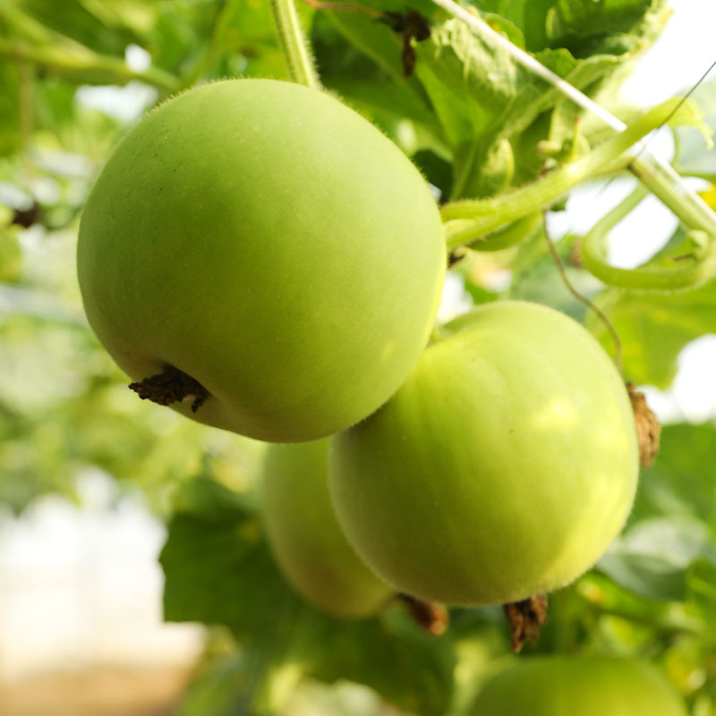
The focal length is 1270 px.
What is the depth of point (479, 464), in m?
0.455
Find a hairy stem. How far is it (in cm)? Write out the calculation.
Position in the image: (552, 185)
Endpoints: (447, 231), (678, 102)
Apparent size = √((678 − 447)² + (231 − 102)²) = 265 px
Actual size ≈ 9.9 cm
Distance = focal length × actual size ÷ apparent size = 1270 × 9.9 ÷ 265 = 47.4 cm
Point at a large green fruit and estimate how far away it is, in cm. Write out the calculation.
Position in the image: (263, 259)
Endpoints: (115, 152), (411, 367)
Apparent size = √((411 − 115)² + (367 − 152)²) = 366 px
Actual size ≈ 11.7 cm
Distance = focal length × actual size ÷ apparent size = 1270 × 11.7 ÷ 366 = 40.6 cm
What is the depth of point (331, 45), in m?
0.598
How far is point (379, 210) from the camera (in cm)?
41.2
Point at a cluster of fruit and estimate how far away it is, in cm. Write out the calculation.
Position in the image: (337, 348)
Endpoints: (127, 138), (579, 572)
Apparent size = √((579 − 127)² + (572 − 138)²) = 627 px
Actual size ≈ 21.1 cm
Distance = focal length × actual size ÷ apparent size = 1270 × 21.1 ÷ 627 = 42.7 cm
